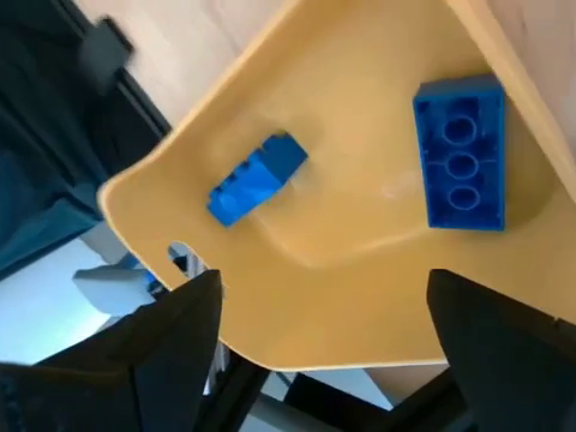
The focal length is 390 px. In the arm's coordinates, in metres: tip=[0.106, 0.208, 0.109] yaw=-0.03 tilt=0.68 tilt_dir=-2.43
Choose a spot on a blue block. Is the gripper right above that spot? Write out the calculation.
Blue block: pixel (457, 103)
Spot straight below the gripper: (414, 142)
Gap right in the picture ≈ 0.010 m
Gap up in the picture ≈ 0.017 m
Picture right, in the arm's axes = (cos(yaw), sin(yaw)) = (cos(-0.03), sin(-0.03)) = (1.000, -0.030)
Picture up, in the arm's axes = (-sin(yaw), cos(yaw)) = (0.030, 1.000)
Move = gap right × picture right + gap up × picture up = 0.010 × (1.000, -0.030) + 0.017 × (0.030, 1.000) = (0.011, 0.017) m
Goal = tip + move = (0.106, 0.208) + (0.011, 0.017) = (0.117, 0.225) m
Length of the move = √(0.011² + 0.017²) = 0.02025 m
Lined up (within 0.02 m)? 0.02025 ≥ 0.02, so no
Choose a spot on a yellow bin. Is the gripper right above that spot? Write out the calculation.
Yellow bin: pixel (327, 257)
Spot straight below the gripper: (414, 142)
Gap right in the picture ≈ -0.037 m
Gap up in the picture ≈ -0.111 m
Picture right, in the arm's axes = (cos(yaw), sin(yaw)) = (cos(-0.03), sin(-0.03)) = (1.000, -0.030)
Picture up, in the arm's axes = (-sin(yaw), cos(yaw)) = (0.030, 1.000)
Move = gap right × picture right + gap up × picture up = -0.037 × (1.000, -0.030) + (-0.111) × (0.030, 1.000) = (-0.040, -0.110) m
Goal = tip + move = (0.106, 0.208) + (-0.040, -0.110) = (0.066, 0.098) m
Length of the move = √((-0.040)² + (-0.110)²) = 0.117 m
Lined up (within 0.02 m)? 0.117 ≥ 0.02, so no
